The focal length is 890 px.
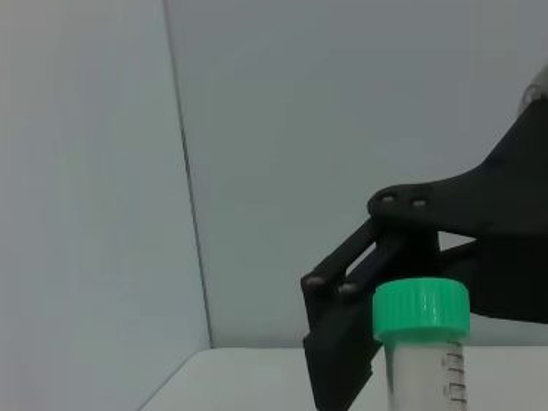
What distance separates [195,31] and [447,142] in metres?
0.238

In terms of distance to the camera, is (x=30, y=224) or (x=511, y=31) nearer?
(x=30, y=224)

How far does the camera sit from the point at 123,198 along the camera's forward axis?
0.711 meters

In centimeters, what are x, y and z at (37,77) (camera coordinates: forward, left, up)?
(59.6, 15.7, 8.5)

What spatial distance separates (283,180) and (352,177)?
0.063 metres

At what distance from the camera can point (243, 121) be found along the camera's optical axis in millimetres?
806

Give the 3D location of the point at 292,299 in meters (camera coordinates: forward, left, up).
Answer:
(0.839, -0.017, -0.089)

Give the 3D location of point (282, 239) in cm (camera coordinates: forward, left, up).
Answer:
(82.6, -0.8, -3.1)

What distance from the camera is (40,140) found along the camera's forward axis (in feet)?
1.953

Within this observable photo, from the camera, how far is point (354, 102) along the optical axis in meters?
0.776

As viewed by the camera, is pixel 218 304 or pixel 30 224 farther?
pixel 218 304

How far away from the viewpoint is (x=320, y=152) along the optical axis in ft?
2.610

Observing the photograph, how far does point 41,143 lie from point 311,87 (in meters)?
0.270

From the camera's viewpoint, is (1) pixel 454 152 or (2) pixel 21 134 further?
(1) pixel 454 152

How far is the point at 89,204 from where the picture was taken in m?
0.657

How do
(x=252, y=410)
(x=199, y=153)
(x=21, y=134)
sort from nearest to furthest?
(x=21, y=134) → (x=252, y=410) → (x=199, y=153)

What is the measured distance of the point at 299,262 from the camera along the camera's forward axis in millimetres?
828

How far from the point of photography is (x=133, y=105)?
2.408 feet

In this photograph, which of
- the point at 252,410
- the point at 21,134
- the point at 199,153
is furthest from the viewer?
the point at 199,153

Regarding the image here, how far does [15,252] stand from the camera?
1.852ft

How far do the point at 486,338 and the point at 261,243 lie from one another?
0.721 ft

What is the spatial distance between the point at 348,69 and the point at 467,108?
0.103m

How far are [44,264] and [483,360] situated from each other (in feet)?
1.288
